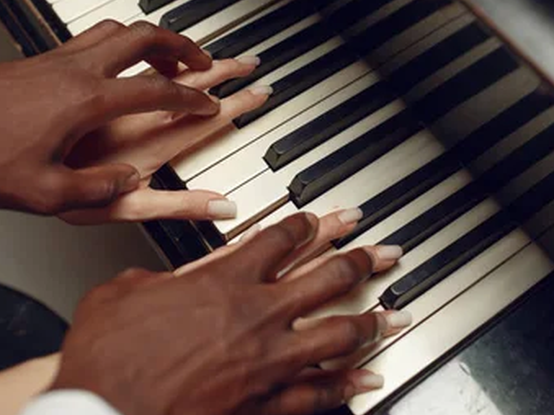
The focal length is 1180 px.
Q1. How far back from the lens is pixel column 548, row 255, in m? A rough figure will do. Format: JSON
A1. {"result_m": 0.68}

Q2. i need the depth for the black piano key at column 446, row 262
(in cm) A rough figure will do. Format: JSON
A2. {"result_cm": 68}

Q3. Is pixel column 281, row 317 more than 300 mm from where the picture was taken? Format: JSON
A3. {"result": true}

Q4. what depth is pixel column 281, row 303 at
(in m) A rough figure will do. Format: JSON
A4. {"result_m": 0.62}

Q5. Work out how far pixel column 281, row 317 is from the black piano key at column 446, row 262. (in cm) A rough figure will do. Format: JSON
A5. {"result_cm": 11}

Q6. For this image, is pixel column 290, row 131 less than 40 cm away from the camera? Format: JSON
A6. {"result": false}

